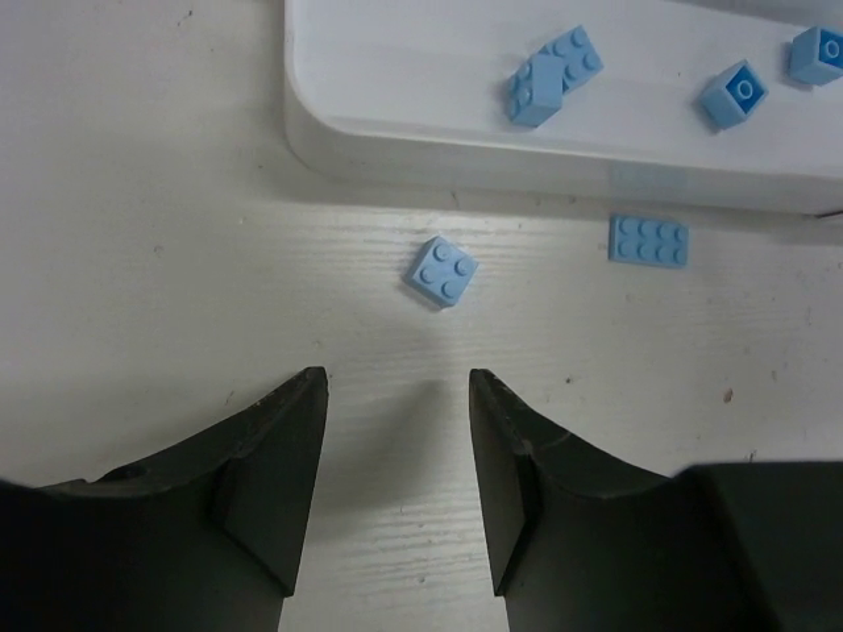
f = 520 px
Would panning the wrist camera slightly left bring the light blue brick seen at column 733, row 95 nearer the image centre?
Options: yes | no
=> no
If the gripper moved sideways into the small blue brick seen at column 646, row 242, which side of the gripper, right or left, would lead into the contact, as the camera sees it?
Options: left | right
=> right
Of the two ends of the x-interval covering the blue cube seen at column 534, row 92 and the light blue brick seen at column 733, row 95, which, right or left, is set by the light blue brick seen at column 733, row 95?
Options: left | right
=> right
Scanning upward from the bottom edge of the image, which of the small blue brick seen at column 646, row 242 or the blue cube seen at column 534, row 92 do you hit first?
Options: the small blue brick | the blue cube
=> the small blue brick
